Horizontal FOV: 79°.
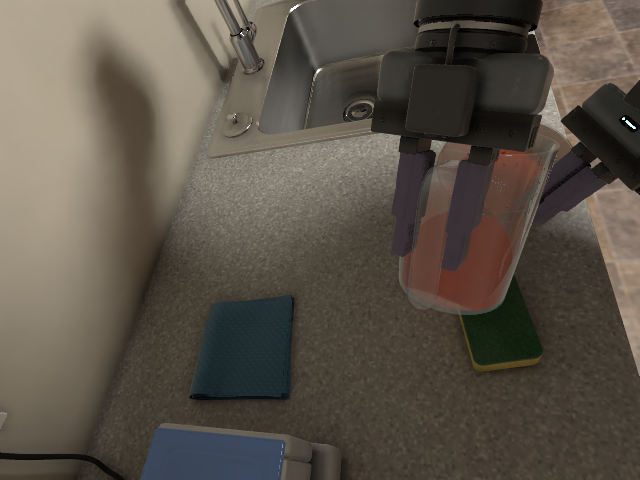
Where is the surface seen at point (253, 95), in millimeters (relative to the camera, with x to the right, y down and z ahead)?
(-139, -302, 811)

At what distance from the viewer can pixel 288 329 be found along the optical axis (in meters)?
0.497

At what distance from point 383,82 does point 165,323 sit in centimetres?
47.4

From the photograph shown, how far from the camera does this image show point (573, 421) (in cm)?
36.4

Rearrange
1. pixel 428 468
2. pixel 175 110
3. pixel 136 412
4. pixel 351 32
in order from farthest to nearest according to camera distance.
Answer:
1. pixel 351 32
2. pixel 175 110
3. pixel 136 412
4. pixel 428 468

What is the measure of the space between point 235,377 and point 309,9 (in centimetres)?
89.9

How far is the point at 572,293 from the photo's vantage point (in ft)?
1.388

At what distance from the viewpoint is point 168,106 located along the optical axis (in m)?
0.696

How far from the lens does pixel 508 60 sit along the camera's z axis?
0.207m

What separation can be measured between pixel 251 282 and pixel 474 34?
433 millimetres

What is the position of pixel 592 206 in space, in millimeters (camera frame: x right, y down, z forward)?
(991, -122, 1412)

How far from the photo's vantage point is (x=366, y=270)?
1.689 ft

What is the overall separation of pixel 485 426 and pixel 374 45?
0.950m

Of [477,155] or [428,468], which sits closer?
[477,155]

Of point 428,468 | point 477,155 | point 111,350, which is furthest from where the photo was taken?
point 111,350

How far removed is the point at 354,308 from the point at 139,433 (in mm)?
314

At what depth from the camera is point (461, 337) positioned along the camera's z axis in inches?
17.08

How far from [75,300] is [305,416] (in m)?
0.327

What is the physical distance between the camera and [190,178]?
73.2 centimetres

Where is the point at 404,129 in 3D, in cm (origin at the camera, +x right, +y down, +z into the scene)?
(5.4, -7.0, 24.7)

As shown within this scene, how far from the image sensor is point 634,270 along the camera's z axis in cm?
125.8

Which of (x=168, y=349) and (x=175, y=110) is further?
(x=175, y=110)

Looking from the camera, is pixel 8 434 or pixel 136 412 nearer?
pixel 8 434
